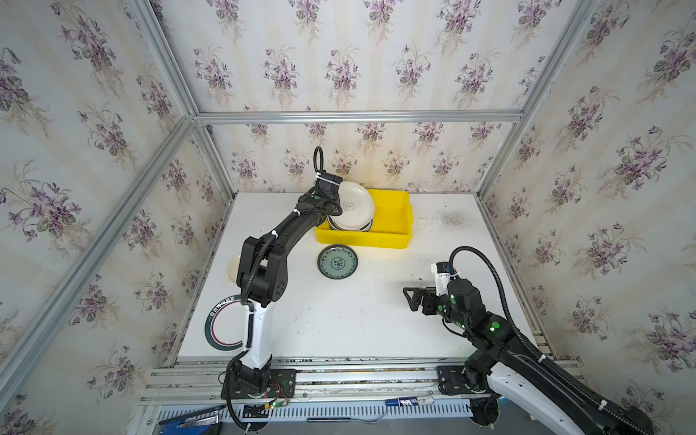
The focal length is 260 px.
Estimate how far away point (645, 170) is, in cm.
61.9
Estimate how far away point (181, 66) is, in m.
0.899
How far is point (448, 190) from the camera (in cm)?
129.0
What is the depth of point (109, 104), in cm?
64.2
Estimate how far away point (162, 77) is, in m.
0.824
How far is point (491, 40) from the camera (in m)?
0.837
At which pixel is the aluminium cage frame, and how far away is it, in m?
(195, 120), 0.943 m
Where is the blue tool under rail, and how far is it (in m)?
(181, 425), 0.661 m
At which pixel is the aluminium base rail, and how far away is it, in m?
(331, 388), 0.738 m
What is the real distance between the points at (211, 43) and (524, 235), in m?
1.299
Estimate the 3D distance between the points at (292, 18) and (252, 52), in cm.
17.2
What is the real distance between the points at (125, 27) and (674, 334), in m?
1.485
